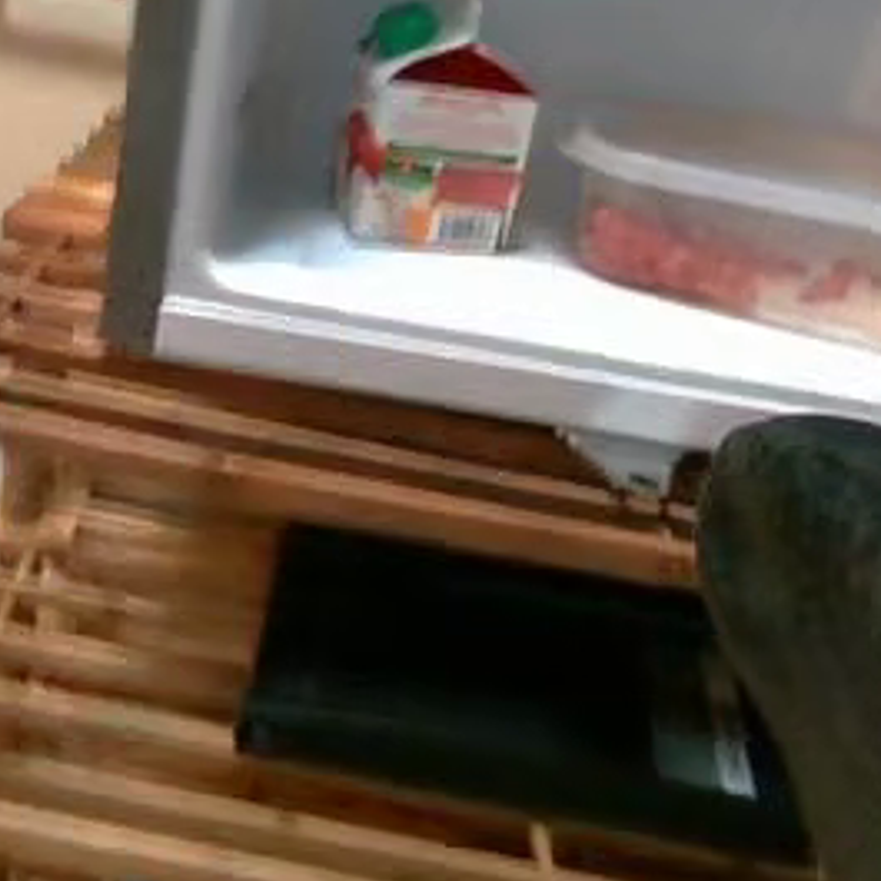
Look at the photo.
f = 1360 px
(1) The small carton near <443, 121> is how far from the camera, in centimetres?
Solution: 56.9cm.
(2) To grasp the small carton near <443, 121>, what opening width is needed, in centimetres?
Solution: 7.5cm.
